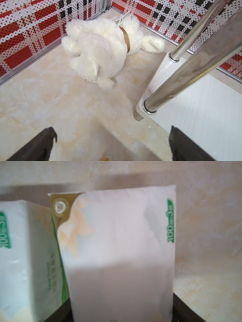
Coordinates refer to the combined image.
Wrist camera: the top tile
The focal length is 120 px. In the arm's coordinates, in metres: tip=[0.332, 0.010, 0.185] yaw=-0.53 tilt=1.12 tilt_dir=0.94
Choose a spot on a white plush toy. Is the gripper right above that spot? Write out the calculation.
White plush toy: at (100, 49)
Where the gripper would land: (91, 151)
Error right in the picture ≈ -0.005 m, after correcting for the viewing angle (in raw pixels, the point is right of the landing spot)
Error up in the picture ≈ 0.153 m
Picture right, in the arm's axes = (cos(yaw), sin(yaw)) = (cos(-0.53), sin(-0.53)) = (0.863, -0.506)
Picture up, in the arm's axes = (-sin(yaw), cos(yaw)) = (0.506, 0.863)
Move = error right × picture right + error up × picture up = -0.005 × (0.863, -0.506) + 0.153 × (0.506, 0.863) = (0.073, 0.135) m
Goal = tip + move = (0.332, 0.010) + (0.073, 0.135) = (0.405, 0.145) m
Distance to move = √(0.073² + 0.135²) = 0.153 m
Lined up (within 0.02 m)? 0.153 ≥ 0.02, so no
